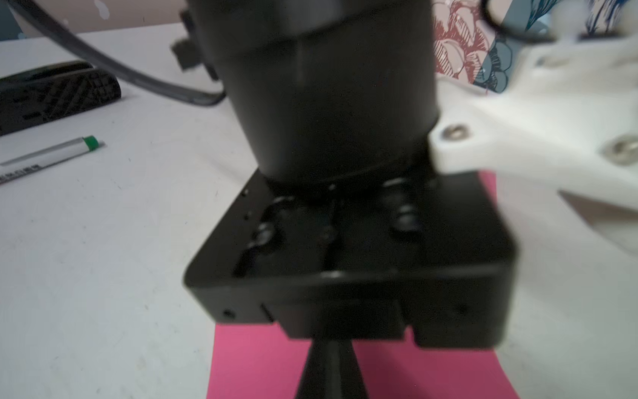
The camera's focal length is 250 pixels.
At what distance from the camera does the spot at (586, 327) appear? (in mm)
I'd estimate 151 millimeters.
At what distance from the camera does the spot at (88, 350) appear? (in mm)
I'd estimate 122 millimeters.
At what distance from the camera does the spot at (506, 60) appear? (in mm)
I'd estimate 430 millimeters.
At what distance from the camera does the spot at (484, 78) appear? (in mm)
I'd estimate 457 millimeters.
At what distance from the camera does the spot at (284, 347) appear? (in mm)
I'd estimate 130 millimeters.
